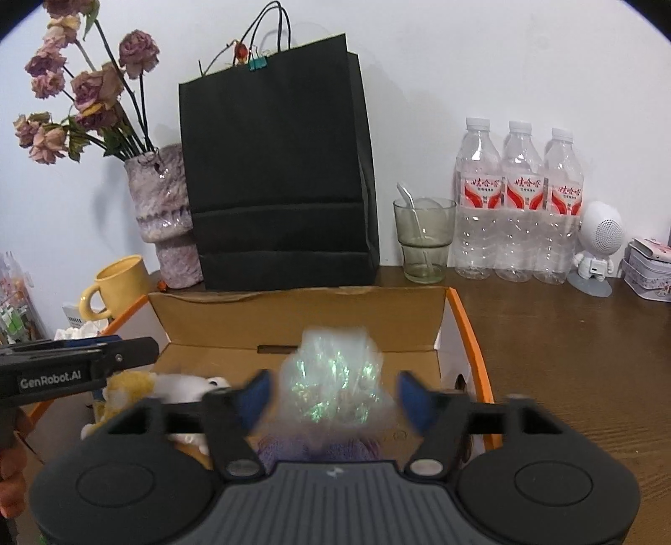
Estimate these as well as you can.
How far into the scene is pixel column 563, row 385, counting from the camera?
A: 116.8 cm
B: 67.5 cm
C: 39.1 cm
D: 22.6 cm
D: 22.6 cm
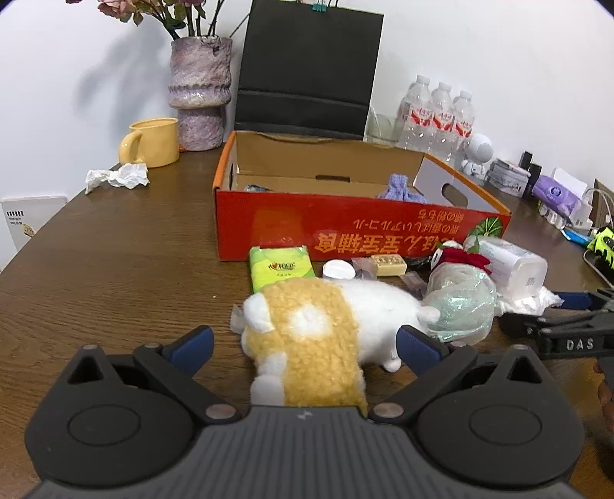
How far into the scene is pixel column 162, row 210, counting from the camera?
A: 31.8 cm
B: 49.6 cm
A: 31.8 cm
